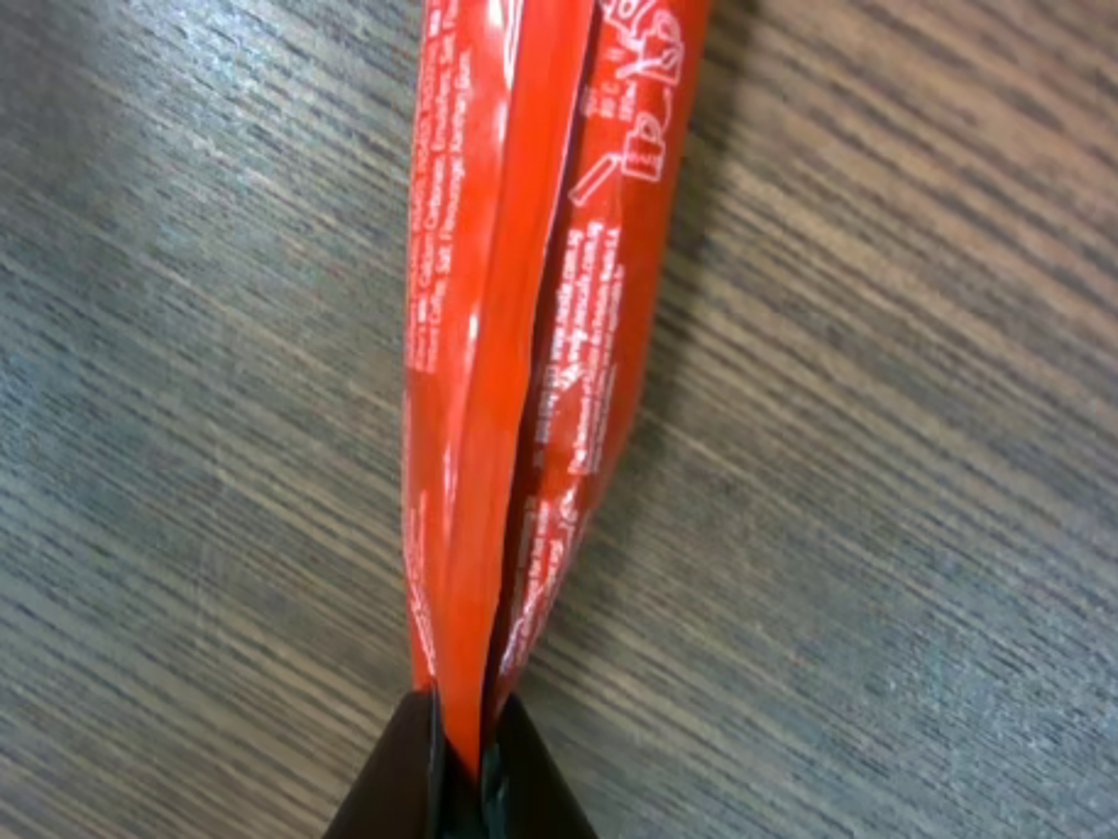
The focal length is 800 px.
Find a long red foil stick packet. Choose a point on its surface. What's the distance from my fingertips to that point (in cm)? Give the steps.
Where the fingertips would meet: at (460, 729), depth ≈ 9.5 cm
Long red foil stick packet: at (554, 94), depth ≈ 7.4 cm
Forward = object depth - fingertip depth = 7.4 - 9.5 = -2.1 cm
Right of the fingertips ≈ 0.9 cm
Down from the fingertips ≈ -6.7 cm
Total distance = √(forward² + right² + down²) = √((-2.1)² + 0.9² + (-6.7)²) = 7.1 cm
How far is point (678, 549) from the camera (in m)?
0.09
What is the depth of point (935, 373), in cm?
8.7
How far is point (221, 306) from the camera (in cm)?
9.4
